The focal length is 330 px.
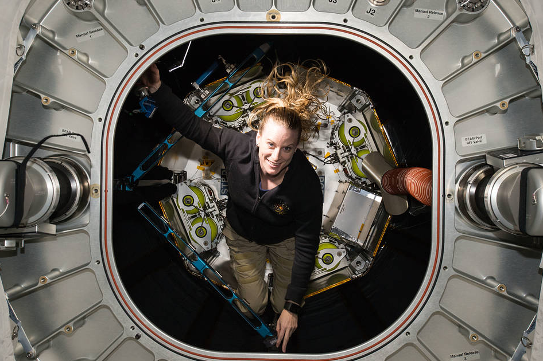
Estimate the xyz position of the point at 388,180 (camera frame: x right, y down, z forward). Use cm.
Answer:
(82, 0, 233)

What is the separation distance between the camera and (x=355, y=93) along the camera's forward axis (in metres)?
2.57

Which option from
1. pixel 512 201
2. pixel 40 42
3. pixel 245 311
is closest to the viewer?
pixel 512 201

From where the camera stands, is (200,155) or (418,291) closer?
(418,291)

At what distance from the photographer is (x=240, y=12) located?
5.86 feet

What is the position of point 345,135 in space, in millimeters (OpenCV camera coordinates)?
(595, -361, 2647)

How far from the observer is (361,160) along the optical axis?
2.65 meters

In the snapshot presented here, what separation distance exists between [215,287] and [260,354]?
0.60 metres

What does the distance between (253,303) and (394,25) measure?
1.97m

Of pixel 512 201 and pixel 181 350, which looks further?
pixel 181 350

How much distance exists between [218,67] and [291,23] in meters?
0.81

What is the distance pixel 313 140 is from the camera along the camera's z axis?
2664mm

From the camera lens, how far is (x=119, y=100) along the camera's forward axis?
1.82 m

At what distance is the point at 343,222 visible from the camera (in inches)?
103

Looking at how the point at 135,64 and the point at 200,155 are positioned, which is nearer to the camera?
the point at 135,64

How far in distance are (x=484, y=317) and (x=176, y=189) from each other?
7.10 feet

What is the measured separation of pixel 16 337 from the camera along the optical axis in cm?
160

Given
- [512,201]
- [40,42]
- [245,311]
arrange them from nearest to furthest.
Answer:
[512,201] < [40,42] < [245,311]

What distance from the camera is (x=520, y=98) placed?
168 centimetres

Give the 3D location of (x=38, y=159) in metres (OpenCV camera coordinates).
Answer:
(-1.11, -0.10, 1.57)

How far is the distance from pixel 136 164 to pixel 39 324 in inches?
42.1

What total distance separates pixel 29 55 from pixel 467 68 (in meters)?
2.30

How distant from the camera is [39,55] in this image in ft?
5.63
